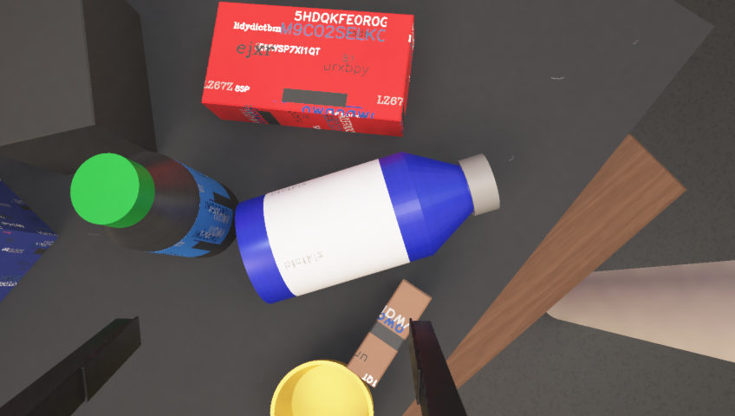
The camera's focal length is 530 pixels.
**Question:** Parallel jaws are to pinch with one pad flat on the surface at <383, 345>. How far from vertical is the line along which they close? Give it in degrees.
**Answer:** 0

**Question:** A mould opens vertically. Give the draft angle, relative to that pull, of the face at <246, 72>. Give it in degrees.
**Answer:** 90

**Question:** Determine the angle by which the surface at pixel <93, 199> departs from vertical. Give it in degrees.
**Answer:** 90

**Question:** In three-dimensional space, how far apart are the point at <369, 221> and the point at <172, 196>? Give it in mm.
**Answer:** 90

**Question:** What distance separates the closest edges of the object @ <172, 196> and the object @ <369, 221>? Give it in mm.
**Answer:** 12

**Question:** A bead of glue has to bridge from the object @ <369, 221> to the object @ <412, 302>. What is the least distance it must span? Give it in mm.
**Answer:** 7

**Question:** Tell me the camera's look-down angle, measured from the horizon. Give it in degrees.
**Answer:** 80

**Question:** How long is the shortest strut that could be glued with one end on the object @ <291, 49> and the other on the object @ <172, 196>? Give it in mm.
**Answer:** 38

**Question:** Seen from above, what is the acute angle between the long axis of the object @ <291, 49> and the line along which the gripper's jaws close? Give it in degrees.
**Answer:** 7

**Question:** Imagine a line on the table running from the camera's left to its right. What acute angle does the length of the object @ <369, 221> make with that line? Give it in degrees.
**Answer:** 16

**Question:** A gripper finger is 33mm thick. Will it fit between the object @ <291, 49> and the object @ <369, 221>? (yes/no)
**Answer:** no

